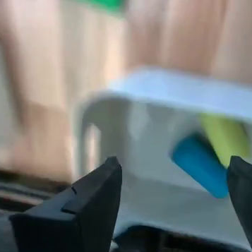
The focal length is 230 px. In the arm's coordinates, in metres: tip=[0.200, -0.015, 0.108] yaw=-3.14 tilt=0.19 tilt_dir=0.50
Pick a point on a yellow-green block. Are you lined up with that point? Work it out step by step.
Yellow-green block: pixel (226, 135)
Going straight down, the gripper lands at: (184, 99)
Offset right in the image ≈ 0.038 m
Offset up in the image ≈ -0.023 m
Image right, in the arm's axes = (cos(yaw), sin(yaw)) = (cos(-3.14), sin(-3.14)) = (-1.000, -0.002)
Image up, in the arm's axes = (-sin(yaw), cos(yaw)) = (0.002, -1.000)
Move = offset right · image right + offset up · image up = 0.038 · (-1.000, -0.002) + (-0.023) · (0.002, -1.000) = (-0.038, 0.023) m
Goal = tip + move = (0.200, -0.015) + (-0.038, 0.023) = (0.162, 0.008) m
Distance to move = √((-0.038)² + 0.023²) = 0.044 m
Lined up (within 0.02 m)? 0.044 ≥ 0.02, so no
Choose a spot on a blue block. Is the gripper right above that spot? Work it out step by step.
Blue block: pixel (198, 164)
Going straight down, the gripper lands at: (184, 99)
Offset right in the image ≈ 0.017 m
Offset up in the image ≈ -0.055 m
Image right, in the arm's axes = (cos(yaw), sin(yaw)) = (cos(-3.14), sin(-3.14)) = (-1.000, -0.002)
Image up, in the arm's axes = (-sin(yaw), cos(yaw)) = (0.002, -1.000)
Move = offset right · image right + offset up · image up = 0.017 · (-1.000, -0.002) + (-0.055) · (0.002, -1.000) = (-0.017, 0.055) m
Goal = tip + move = (0.200, -0.015) + (-0.017, 0.055) = (0.183, 0.040) m
Distance to move = √((-0.017)² + 0.055²) = 0.058 m
Lined up (within 0.02 m)? 0.058 ≥ 0.02, so no
